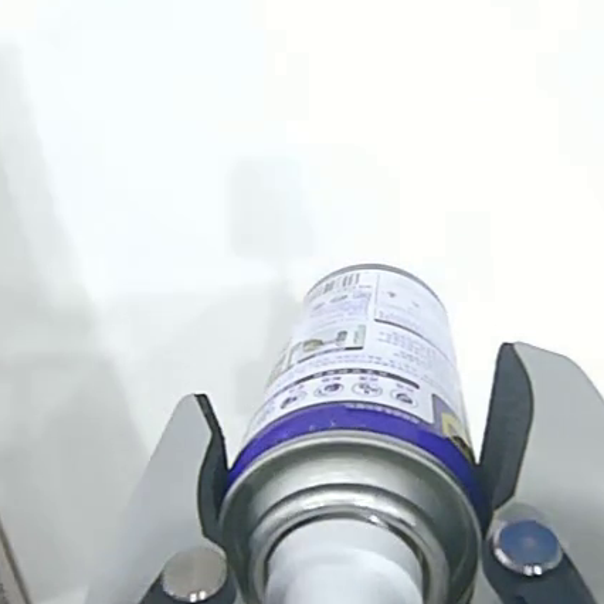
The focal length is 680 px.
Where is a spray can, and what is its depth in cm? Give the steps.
Location: (352, 502)
Opposite edges: (223, 509), (474, 461)
Apparent size = √((474 − 223)² + (509 − 461)²) = 256 px
Physical size ≈ 3.9 cm
Distance = focal length × physical size ÷ apparent size = 680 × 3.9 ÷ 256 = 10.4 cm
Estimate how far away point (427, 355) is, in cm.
12.7
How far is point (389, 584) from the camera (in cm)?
9.3
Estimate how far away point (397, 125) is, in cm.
27.5
